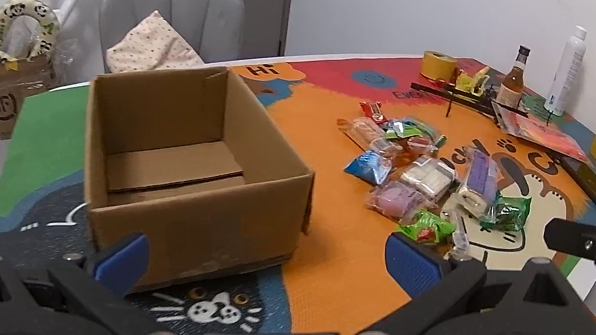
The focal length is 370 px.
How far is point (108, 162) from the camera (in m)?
0.379
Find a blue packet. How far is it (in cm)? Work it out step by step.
Position in the image: (368, 167)
Opposite edges: (362, 179), (375, 153)
Size in pixels = √((375 - 362)² + (179 - 153)²) = 29 px
Physical size ≈ 3.3 cm
Depth = focal length × physical size / size in pixels = 370 × 3.3 / 29 = 42.1 cm
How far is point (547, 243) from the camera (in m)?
0.163
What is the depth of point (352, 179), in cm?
41.0
